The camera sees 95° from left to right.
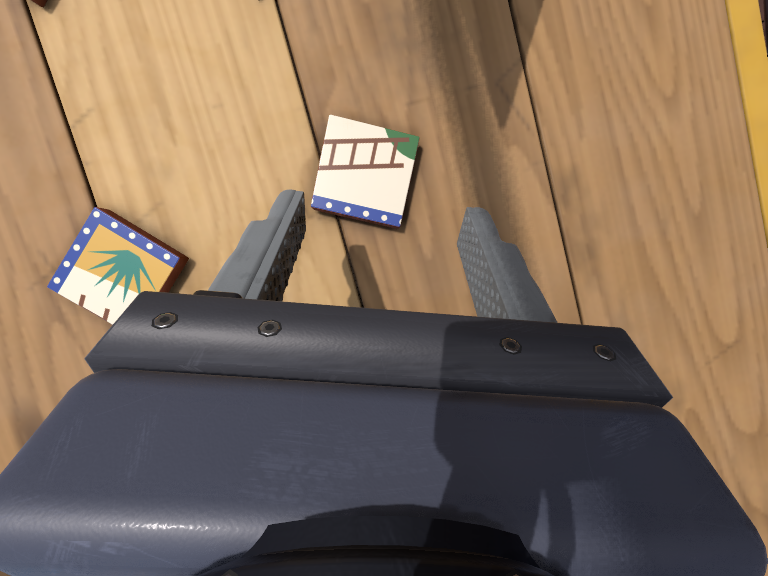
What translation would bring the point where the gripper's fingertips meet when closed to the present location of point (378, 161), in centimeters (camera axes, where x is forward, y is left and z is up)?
(4.7, 0.3, 4.3)

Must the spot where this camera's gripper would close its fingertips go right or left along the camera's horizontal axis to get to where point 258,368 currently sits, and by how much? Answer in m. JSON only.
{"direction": "left", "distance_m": 0.023}

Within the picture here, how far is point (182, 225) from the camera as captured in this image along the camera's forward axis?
21.6 centimetres

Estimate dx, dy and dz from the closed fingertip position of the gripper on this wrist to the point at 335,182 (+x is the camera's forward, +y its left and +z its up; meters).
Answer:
(0.047, 0.029, 0.031)

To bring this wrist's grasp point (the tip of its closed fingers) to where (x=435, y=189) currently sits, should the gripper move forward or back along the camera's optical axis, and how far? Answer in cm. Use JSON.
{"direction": "forward", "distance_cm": 6.2}

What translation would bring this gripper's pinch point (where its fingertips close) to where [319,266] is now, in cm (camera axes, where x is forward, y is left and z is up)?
(6.2, 4.1, -1.8)

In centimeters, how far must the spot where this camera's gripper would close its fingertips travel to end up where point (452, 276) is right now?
8.4

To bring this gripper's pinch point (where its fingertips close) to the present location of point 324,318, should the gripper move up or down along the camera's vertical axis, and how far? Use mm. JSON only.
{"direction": "down", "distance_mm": 38}

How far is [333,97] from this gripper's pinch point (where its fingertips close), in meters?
0.106

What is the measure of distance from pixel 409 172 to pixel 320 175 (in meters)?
0.053

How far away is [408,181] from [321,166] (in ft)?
0.171

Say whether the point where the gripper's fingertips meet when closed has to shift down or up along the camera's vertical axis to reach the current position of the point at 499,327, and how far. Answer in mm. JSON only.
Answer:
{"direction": "down", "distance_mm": 41}

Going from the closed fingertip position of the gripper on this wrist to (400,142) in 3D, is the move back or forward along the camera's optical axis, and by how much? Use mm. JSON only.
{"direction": "forward", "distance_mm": 47}

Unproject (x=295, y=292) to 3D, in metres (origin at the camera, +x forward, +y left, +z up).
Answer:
(0.223, 0.056, -0.003)

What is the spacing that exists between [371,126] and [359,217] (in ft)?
0.175

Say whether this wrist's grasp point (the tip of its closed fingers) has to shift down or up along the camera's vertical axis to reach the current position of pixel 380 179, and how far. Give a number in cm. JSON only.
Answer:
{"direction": "up", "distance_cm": 3.3}

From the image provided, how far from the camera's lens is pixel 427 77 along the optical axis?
218 millimetres

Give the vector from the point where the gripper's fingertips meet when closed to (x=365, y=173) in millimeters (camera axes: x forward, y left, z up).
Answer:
(47, 11, 36)

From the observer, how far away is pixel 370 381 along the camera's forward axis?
0.214 feet

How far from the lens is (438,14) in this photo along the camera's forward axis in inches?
8.48
